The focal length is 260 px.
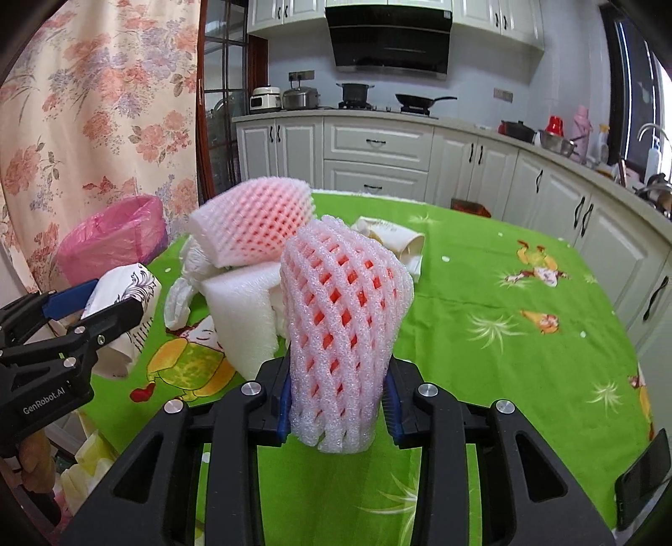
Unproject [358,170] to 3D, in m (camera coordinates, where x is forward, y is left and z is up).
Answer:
(1.678, -0.140, 0.739)

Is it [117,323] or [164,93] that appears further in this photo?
[164,93]

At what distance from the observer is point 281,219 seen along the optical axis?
0.689 ft

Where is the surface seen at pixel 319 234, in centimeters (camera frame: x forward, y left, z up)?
(11.2, 0.8, 1.9)

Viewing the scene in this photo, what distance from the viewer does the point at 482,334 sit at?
0.24 m

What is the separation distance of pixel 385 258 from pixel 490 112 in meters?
2.29

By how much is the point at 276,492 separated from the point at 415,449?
10.6 centimetres

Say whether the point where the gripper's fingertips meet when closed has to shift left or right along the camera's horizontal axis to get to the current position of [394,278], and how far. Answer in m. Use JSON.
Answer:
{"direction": "right", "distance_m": 0.022}

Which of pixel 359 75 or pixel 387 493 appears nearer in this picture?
pixel 387 493

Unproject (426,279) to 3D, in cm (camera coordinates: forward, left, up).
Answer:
(31.5, -11.3, -0.2)

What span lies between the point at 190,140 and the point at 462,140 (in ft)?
4.90

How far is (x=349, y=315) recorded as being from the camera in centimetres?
9.2

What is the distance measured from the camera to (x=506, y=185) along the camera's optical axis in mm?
1370

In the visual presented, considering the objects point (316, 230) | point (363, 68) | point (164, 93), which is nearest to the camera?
point (316, 230)

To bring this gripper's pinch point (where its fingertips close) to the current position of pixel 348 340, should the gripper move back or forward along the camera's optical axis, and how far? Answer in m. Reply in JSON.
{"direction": "back", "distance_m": 0.041}

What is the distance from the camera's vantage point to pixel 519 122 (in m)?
1.21

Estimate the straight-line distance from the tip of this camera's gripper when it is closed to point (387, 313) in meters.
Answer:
0.04

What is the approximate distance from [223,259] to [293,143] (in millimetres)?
1795

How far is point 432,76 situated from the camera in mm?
1504

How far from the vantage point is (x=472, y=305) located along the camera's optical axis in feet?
0.91

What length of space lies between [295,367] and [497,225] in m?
0.54

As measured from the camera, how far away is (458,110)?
160.2 centimetres

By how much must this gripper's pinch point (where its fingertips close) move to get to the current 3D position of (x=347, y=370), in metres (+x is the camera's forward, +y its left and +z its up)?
(-0.044, -0.002, 0.004)

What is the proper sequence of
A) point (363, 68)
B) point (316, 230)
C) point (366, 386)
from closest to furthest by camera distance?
1. point (366, 386)
2. point (316, 230)
3. point (363, 68)

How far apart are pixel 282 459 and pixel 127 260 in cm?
37.0

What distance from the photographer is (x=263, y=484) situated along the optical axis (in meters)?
0.14
